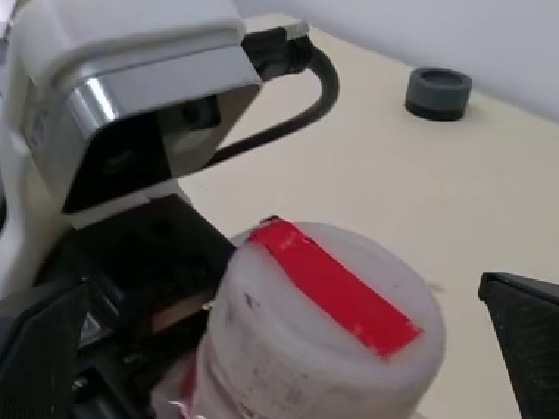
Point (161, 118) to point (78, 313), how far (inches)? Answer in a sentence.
Measured in 3D, the distance from point (161, 118) to point (78, 313) is 1.7 inches.
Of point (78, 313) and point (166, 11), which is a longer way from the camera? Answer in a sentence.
Of point (78, 313) and point (166, 11), the one sitting further away is point (166, 11).
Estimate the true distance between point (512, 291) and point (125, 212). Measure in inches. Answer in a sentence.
The distance of point (512, 291) from point (125, 212) is about 4.2 inches.
